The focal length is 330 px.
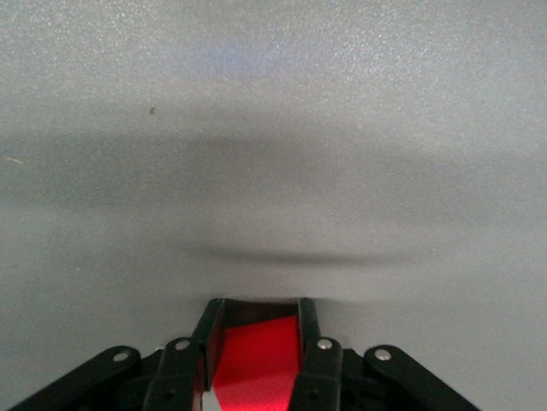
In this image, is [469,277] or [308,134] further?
[469,277]

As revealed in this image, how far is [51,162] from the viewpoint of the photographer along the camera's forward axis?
13.1 cm

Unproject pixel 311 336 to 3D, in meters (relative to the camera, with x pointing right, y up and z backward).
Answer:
(0.014, -0.049, -0.126)

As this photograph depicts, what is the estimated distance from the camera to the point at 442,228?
5.73 inches

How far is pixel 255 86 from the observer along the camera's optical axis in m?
0.126

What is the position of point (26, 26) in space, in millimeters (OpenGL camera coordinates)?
(-88, 64, -117)

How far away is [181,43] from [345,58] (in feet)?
0.200

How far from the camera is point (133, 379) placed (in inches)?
4.18

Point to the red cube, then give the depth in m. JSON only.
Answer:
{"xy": [259, 359], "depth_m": 0.130}

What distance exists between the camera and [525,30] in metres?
0.123

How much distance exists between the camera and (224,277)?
0.488ft

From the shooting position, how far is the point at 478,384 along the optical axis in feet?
0.567

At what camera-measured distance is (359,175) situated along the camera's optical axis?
13.7 centimetres

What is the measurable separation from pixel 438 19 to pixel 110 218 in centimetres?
15.0

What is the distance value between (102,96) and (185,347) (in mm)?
98

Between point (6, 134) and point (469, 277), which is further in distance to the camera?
point (469, 277)
